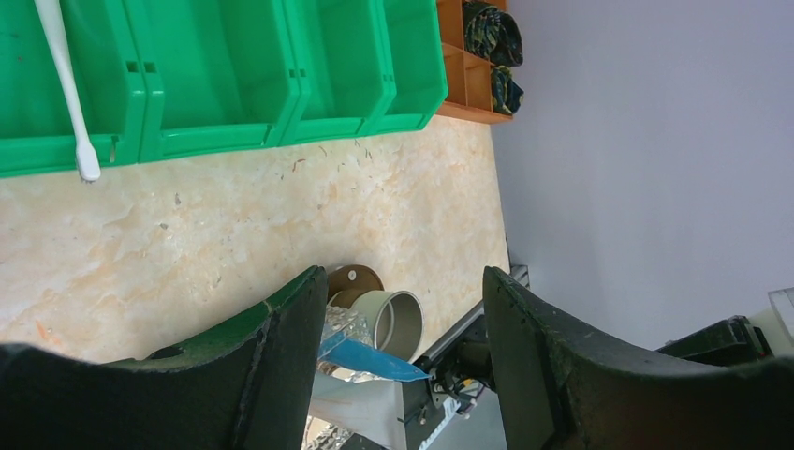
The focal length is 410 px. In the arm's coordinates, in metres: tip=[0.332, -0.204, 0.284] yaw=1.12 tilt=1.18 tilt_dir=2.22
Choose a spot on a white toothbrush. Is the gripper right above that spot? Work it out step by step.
White toothbrush: at (56, 22)
Going straight down, the gripper lands at: (154, 269)
Offset right in the picture ≈ -0.079 m
Offset up in the picture ≈ 0.158 m
Picture right, in the arm's axes = (cos(yaw), sin(yaw)) = (cos(1.12), sin(1.12)) = (0.436, 0.900)
Picture up, in the arm's axes = (-sin(yaw), cos(yaw)) = (-0.900, 0.436)
Move = offset right × picture right + offset up × picture up = -0.079 × (0.436, 0.900) + 0.158 × (-0.900, 0.436) = (-0.177, -0.002) m
New position = tip + move = (0.332, -0.204) + (-0.177, -0.002) = (0.155, -0.206) m
Distance to move = √((-0.177)² + (-0.002)²) = 0.177 m
Lined up (within 0.02 m)? 0.177 ≥ 0.02, so no
